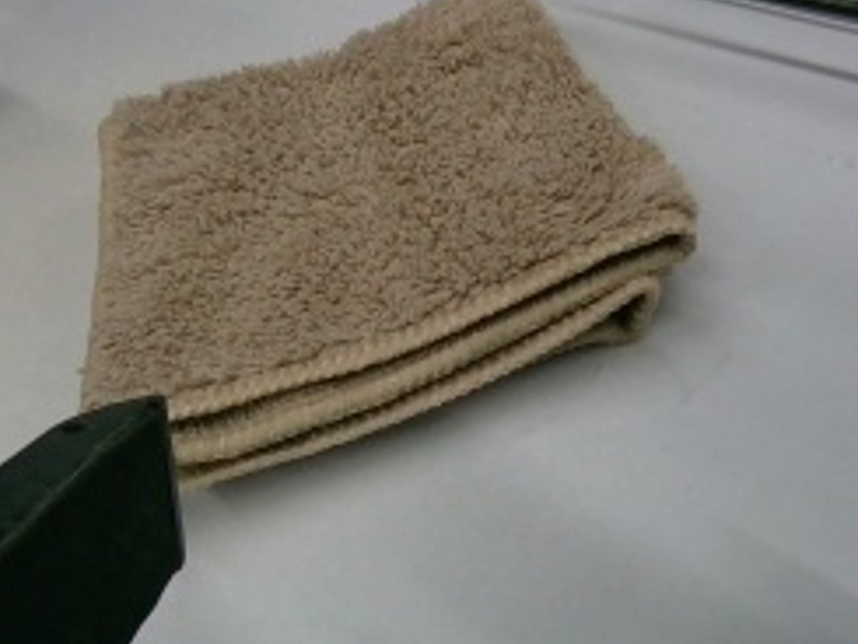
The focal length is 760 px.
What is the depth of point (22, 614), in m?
0.06
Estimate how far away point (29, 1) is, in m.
0.34
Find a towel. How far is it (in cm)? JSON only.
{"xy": [397, 218], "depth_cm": 17.1}
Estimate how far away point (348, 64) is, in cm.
21.4
